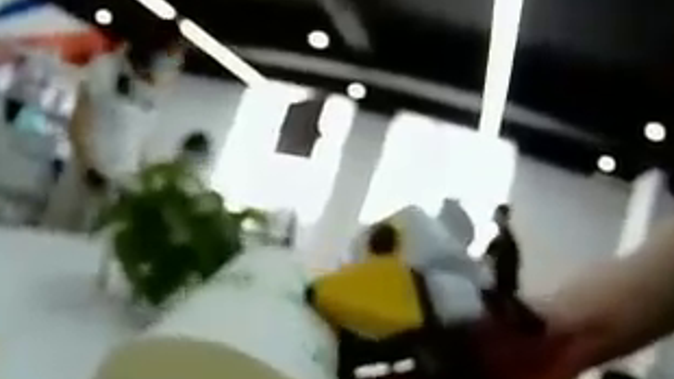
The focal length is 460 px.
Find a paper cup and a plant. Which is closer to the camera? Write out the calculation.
Paper cup: pixel (240, 356), depth ≈ 11.0 cm
Plant: pixel (177, 234), depth ≈ 77.3 cm
Comparison: 11.0 < 77.3
Answer: paper cup
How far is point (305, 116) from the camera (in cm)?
240.1
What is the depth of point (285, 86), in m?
6.201
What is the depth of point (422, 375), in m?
0.257
